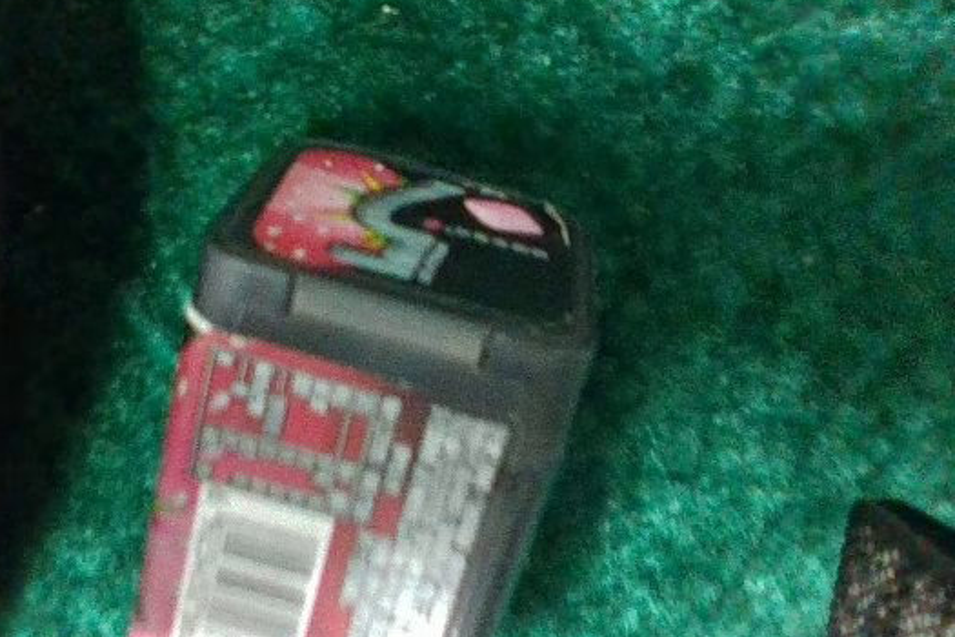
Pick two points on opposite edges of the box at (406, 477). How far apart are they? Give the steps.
Real size ≈ 4.0 cm
Opposite edges: (167, 433), (543, 503)
Size in pixels = sqrt((543 - 167)^2 + (503 - 433)^2) = 382 px
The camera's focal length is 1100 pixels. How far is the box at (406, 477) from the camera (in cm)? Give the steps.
Distance from the camera = focal length * real size / size in pixels = 1100 * 4.0 / 382 = 11.5 cm
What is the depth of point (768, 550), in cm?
16.9
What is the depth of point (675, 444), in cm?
16.2
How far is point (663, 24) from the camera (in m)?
0.138
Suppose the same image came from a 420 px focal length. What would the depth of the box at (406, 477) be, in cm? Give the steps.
Distance from the camera = focal length * real size / size in pixels = 420 * 4.0 / 382 = 4.4 cm
